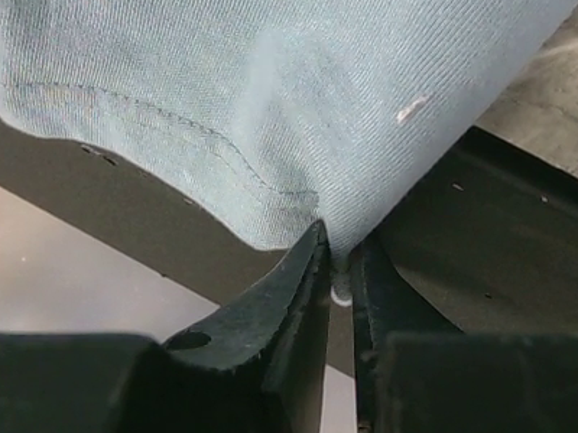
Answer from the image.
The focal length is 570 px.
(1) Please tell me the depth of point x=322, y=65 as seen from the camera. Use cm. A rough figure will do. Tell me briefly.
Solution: Point x=322, y=65 sits about 11 cm away.
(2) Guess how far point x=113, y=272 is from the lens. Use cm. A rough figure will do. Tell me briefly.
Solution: Depth: 24 cm.
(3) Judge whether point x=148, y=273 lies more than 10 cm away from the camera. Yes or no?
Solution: yes
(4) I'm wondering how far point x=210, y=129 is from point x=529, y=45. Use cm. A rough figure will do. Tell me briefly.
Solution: Looks like 8 cm.
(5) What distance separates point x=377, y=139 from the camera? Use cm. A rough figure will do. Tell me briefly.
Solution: Around 11 cm.
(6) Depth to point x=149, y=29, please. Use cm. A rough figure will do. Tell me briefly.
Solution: About 12 cm.
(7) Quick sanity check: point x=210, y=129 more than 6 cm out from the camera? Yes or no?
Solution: yes
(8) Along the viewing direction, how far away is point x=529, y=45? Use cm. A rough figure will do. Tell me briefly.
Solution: Roughly 9 cm.
